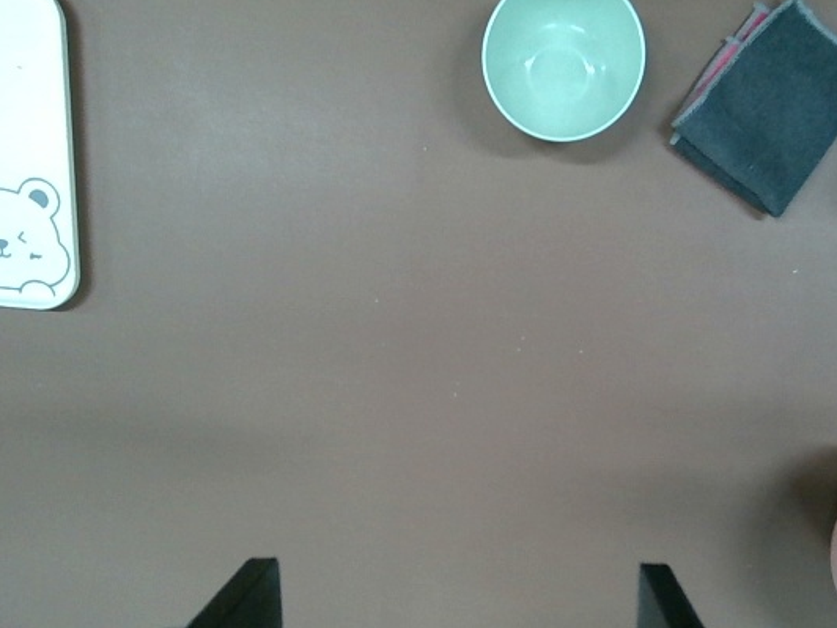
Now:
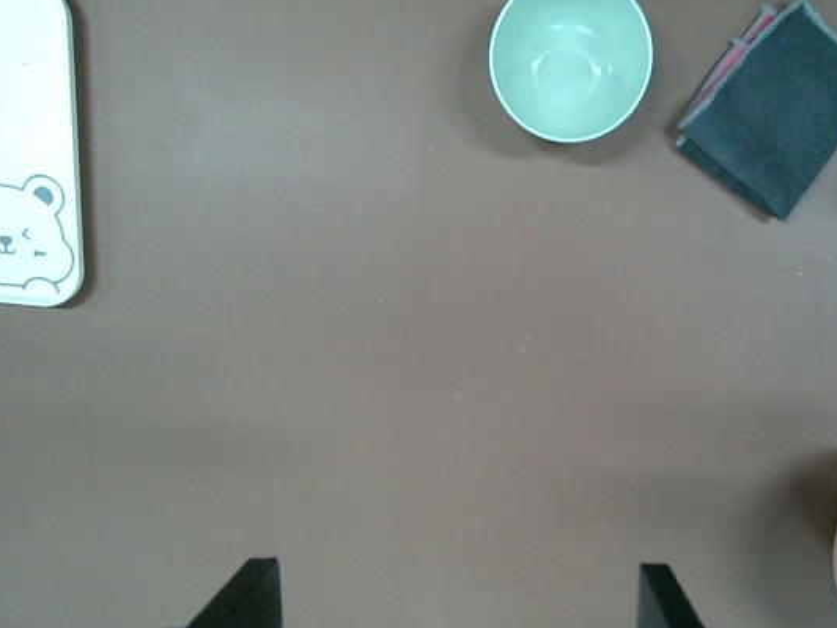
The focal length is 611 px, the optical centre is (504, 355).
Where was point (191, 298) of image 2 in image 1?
[187, 300]
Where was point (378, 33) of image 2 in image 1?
[371, 34]
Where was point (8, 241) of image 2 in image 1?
[4, 244]
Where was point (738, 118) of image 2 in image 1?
[732, 116]
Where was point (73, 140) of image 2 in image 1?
[68, 143]
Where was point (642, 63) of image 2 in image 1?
[635, 62]
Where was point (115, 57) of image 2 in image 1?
[109, 60]
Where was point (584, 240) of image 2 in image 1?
[579, 238]
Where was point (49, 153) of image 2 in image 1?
[44, 156]
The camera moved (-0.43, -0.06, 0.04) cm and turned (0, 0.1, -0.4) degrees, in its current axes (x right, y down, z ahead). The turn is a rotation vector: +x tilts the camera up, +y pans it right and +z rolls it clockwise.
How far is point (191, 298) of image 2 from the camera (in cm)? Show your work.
Same point in image 1: (187, 300)
Lens distortion: small
With the camera's turn undone = (187, 300) rotated by (0, -0.1, 0.4) degrees = (186, 298)
Parallax in x = 186 - 191 = -5 px, too small to triangulate
Depth: about 53.4 cm
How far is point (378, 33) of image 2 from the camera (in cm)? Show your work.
Same point in image 1: (371, 34)
Lens distortion: small
With the camera's turn undone = (371, 34) rotated by (0, -0.1, 0.4) degrees = (372, 33)
Parallax in x = 372 - 378 = -6 px, too small to triangulate
Depth: about 49.4 cm
